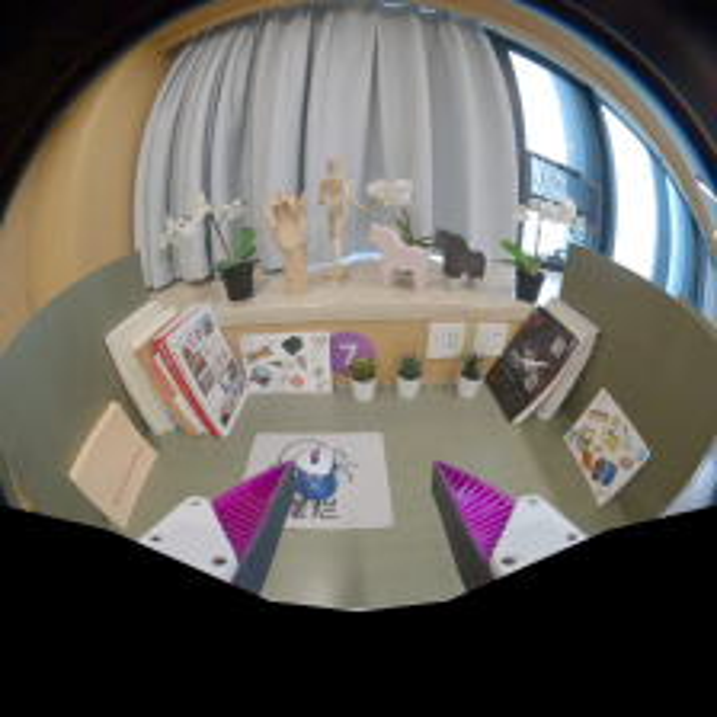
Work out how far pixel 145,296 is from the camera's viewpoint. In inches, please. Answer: 20.3
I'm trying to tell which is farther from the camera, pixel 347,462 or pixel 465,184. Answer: pixel 465,184
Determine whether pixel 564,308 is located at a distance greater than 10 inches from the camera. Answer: Yes
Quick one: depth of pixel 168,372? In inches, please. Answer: 17.3
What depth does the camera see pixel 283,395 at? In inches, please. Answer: 25.6
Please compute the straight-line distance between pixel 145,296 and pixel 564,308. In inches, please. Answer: 39.3
